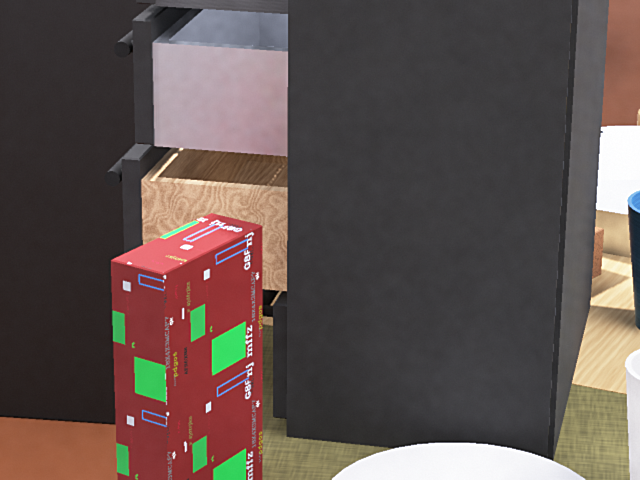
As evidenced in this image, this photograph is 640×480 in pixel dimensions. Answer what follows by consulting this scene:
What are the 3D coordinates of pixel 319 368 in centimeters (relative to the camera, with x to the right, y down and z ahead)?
(0.0, 8.2, 126.2)

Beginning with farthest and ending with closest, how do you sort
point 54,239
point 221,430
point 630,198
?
point 54,239, point 630,198, point 221,430

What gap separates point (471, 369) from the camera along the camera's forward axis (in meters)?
1.239

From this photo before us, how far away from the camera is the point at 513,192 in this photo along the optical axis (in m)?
1.193

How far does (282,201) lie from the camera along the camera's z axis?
4.070ft

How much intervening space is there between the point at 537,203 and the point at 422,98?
3.68 inches

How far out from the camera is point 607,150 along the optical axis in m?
1.762

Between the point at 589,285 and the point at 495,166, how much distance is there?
0.299 meters

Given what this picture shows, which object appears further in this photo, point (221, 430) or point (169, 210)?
point (169, 210)

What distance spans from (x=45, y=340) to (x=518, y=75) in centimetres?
161.2

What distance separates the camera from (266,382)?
1.363m

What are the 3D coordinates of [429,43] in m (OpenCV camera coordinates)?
(0.065, -0.116, 1.173)

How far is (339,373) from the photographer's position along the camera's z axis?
1260mm

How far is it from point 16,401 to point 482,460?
5.195 feet

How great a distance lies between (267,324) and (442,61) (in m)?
0.346

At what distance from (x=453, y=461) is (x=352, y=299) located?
0.388ft

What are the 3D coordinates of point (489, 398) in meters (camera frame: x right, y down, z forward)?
(0.106, 0.099, 1.243)

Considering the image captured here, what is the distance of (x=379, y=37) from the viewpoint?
117.8 cm

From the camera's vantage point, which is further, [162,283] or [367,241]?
[367,241]

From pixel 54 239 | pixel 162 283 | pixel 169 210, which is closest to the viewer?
pixel 162 283

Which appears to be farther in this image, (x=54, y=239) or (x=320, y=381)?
(x=54, y=239)

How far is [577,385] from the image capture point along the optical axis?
1.363 meters

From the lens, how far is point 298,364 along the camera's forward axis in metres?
1.264
